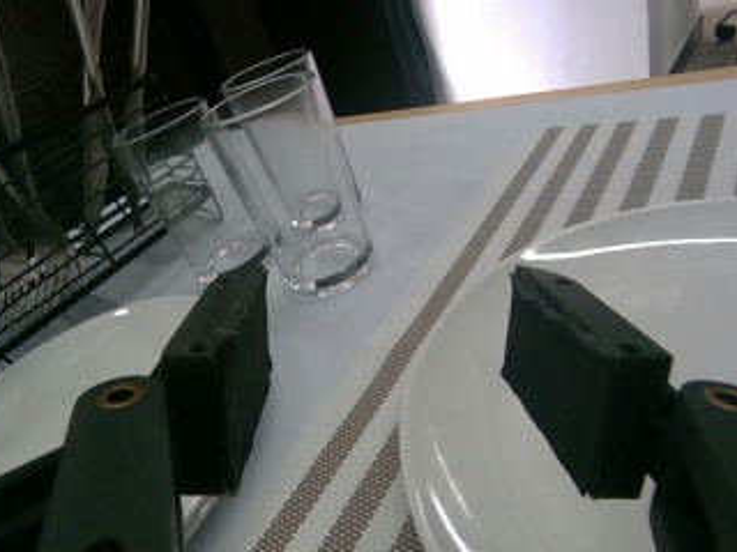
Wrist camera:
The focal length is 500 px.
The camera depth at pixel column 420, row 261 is 282 mm.
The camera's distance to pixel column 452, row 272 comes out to 264 mm.
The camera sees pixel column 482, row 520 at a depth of 149 mm.
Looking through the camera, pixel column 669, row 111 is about 326 mm away.
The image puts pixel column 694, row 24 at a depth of 1928 mm.
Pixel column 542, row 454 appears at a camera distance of 167 mm.
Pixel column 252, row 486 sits 195 mm from the camera.
